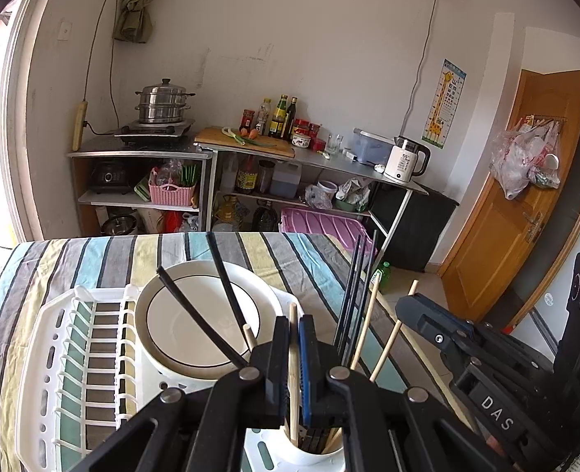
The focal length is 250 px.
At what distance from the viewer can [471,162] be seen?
4.909 ft

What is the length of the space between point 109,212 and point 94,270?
1.125 metres

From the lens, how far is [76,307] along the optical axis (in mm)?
243

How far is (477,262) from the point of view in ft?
4.632

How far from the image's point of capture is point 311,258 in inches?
19.26

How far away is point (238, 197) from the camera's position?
1503mm

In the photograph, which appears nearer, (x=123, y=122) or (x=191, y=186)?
(x=191, y=186)

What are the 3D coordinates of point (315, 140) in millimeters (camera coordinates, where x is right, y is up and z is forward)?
(138, 534, 1347)

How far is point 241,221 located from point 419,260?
1409 mm

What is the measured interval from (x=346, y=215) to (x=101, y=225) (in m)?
1.522

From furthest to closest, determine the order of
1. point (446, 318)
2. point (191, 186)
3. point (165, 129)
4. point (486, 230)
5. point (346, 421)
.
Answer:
point (486, 230)
point (191, 186)
point (165, 129)
point (446, 318)
point (346, 421)

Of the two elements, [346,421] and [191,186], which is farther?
[191,186]

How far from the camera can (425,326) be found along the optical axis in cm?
12.5

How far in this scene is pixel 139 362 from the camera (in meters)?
0.224

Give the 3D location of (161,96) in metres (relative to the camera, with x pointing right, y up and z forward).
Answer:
(-0.576, 0.645, 0.914)

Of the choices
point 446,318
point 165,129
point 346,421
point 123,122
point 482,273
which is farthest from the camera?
point 482,273

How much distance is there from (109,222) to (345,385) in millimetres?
1496

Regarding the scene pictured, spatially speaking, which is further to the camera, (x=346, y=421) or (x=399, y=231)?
(x=399, y=231)

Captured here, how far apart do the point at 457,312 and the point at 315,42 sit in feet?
6.440

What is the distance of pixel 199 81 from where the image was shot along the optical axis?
3.820 ft

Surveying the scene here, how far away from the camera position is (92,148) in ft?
2.780

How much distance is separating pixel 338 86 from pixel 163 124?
0.986 metres

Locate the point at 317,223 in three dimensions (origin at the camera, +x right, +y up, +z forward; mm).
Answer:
(158, 72, 1454)
